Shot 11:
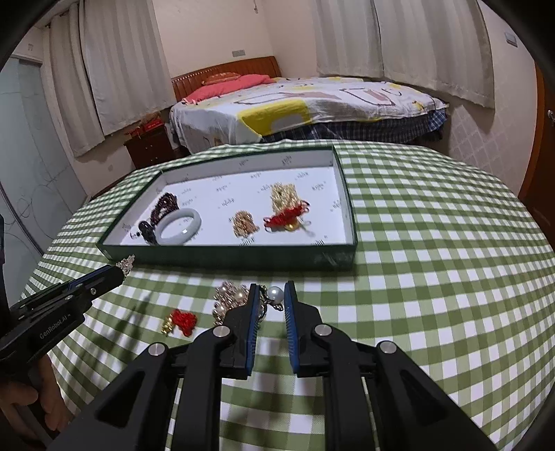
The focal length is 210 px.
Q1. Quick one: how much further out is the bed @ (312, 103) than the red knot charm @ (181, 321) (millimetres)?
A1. 386 mm behind.

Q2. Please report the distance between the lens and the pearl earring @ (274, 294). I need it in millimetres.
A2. Roughly 120 mm.

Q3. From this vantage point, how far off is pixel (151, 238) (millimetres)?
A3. Its depth is about 254 mm.

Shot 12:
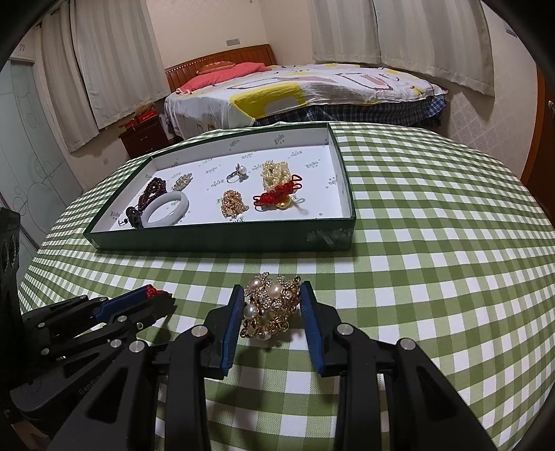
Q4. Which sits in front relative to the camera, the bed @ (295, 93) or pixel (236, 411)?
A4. Looks like pixel (236, 411).

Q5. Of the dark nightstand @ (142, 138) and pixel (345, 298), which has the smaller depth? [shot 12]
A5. pixel (345, 298)

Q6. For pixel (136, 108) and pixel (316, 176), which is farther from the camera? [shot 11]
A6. Probably pixel (136, 108).

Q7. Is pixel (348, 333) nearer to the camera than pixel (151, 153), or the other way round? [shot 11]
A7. Pixel (348, 333).

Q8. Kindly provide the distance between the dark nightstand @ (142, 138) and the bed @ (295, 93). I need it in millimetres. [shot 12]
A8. Estimated: 1915 mm.

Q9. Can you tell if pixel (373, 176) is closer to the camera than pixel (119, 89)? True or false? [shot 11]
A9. true

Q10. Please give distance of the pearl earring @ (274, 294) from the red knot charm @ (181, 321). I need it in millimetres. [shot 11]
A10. approx 99 mm

